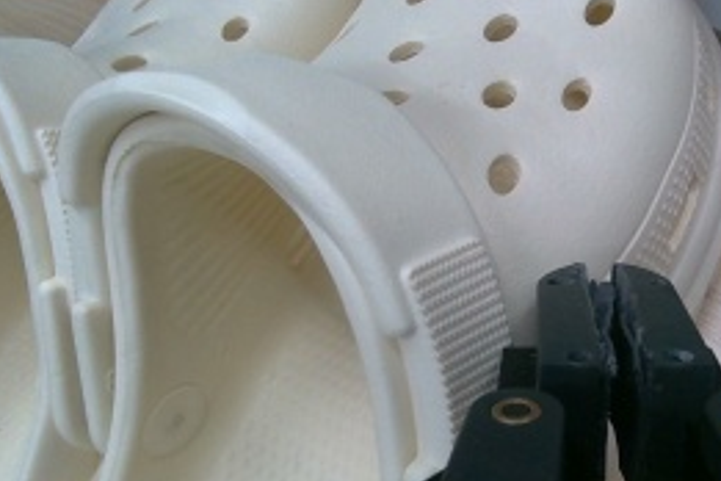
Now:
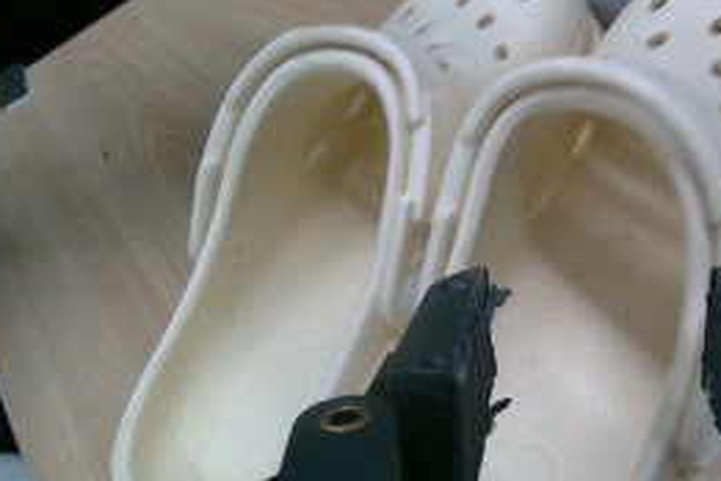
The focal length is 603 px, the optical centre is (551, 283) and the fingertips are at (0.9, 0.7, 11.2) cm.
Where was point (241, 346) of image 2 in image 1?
out of view
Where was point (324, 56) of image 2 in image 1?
out of view
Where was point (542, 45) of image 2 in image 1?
[293, 11]
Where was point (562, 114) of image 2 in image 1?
[189, 152]
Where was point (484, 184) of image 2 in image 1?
[124, 261]
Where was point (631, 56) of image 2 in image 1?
[379, 22]
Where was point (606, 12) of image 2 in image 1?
out of view
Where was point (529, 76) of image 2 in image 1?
[100, 106]
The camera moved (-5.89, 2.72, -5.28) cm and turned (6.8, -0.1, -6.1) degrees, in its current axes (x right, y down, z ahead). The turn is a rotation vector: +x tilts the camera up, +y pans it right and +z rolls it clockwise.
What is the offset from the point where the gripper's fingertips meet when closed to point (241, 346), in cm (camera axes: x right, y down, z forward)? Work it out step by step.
Match in image 1: out of view, so can't triangulate
Depth by eye ~ 21.2 cm
Right of the camera = (x - centre x) * depth / focal length = (241 - 551) * 21.2 / 603 = -10.9 cm
Down from the camera = (y - centre y) * depth / focal length = (346 - 283) * 21.2 / 603 = 2.2 cm
From the fingertips = (right, down, depth) - fingertips = (-10.9, 2.2, 21.2) - (0.9, 0.7, 11.2) = (-11.8, 1.5, 10.0) cm
Would closing now pinch that exact spot? no
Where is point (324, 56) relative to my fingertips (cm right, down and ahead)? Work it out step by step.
Match in image 1: out of view, so can't triangulate
Depth by eye ~ 18.3 cm
Right of the camera = (x - centre x) * depth / focal length = (324 - 551) * 18.3 / 603 = -6.9 cm
Down from the camera = (y - centre y) * depth / focal length = (56 - 283) * 18.3 / 603 = -6.9 cm
From the fingertips = (right, down, depth) - fingertips = (-6.9, -6.9, 18.3) - (0.9, 0.7, 11.2) = (-7.8, -7.6, 7.1) cm
Would closing now pinch that exact spot? no
